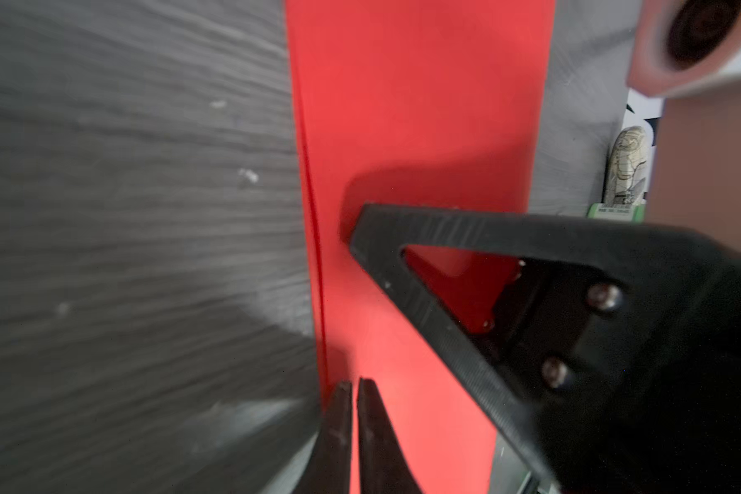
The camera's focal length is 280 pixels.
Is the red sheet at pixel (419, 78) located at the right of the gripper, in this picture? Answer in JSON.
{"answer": true}
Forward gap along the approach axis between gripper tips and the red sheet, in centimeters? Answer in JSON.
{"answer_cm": 3.8}
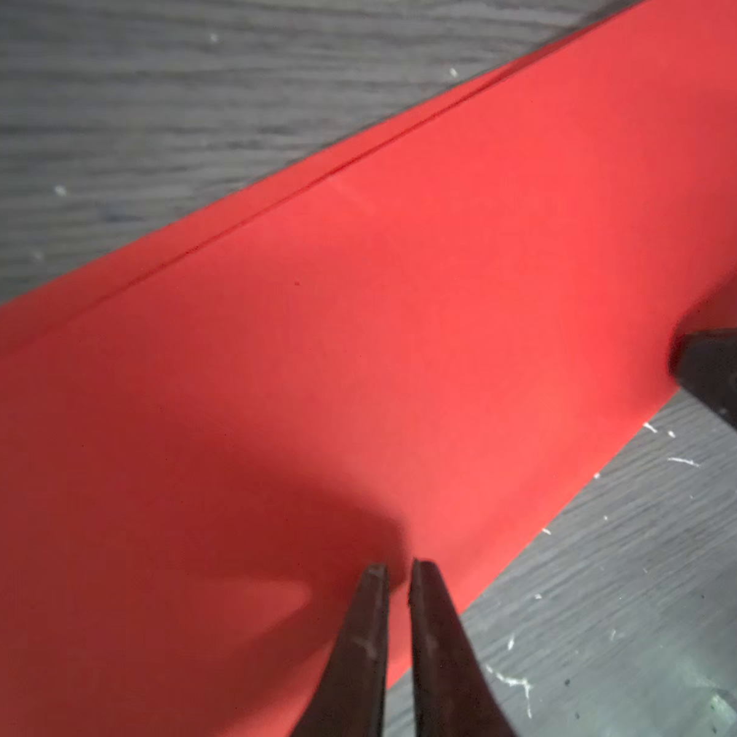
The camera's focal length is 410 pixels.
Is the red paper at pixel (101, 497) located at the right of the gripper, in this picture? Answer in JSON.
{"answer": false}
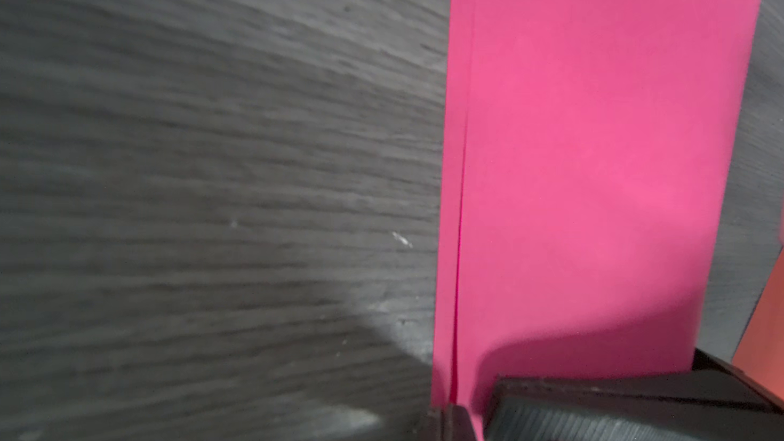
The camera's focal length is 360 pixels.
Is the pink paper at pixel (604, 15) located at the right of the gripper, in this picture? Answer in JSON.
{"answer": true}
